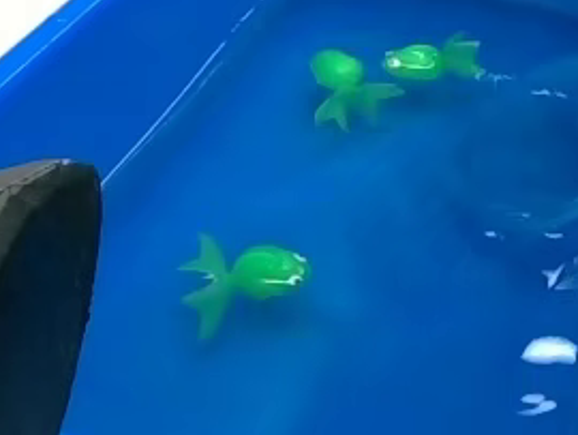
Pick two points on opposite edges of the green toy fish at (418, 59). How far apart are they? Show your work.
Physical span: about 3.6 cm
Edges: (383, 61), (475, 56)
Span in the image = sqrt((475 - 383)^2 + (61 - 56)^2) = 92 px
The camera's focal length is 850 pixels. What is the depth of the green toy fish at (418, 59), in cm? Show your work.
Depth = focal length * physical span / span in the image = 850 * 3.6 / 92 = 33.3 cm
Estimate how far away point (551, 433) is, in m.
0.220
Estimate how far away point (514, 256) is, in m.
0.261
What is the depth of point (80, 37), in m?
0.244
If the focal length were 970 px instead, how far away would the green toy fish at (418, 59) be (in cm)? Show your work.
Depth = focal length * physical span / span in the image = 970 * 3.6 / 92 = 38.0 cm
